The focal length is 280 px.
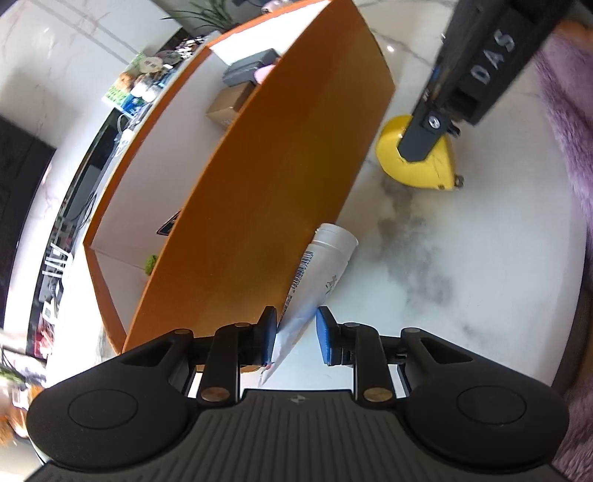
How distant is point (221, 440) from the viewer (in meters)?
0.045

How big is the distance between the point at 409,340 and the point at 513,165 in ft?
0.424

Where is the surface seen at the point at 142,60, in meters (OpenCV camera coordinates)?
(-1.019, -1.239, 1.300)

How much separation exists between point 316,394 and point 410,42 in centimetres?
30.3

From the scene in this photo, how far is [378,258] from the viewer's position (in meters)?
0.160

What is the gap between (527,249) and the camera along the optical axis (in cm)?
10.8

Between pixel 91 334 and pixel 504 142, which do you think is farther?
pixel 91 334

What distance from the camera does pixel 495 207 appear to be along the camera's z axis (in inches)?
4.94

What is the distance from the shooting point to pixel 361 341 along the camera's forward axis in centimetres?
8.6

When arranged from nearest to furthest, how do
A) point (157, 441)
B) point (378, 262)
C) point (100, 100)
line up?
point (157, 441)
point (378, 262)
point (100, 100)

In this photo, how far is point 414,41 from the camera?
20.2 centimetres

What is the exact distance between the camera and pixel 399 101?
19.0cm

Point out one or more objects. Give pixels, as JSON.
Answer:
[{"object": "tube", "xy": [320, 273]}]

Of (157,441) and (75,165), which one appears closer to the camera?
(157,441)

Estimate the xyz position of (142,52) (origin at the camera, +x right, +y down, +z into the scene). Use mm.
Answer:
(-1042, -1321, 1305)

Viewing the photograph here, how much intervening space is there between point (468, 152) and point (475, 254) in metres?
0.069

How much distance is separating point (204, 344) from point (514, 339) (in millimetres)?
142

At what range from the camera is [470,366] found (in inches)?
2.40
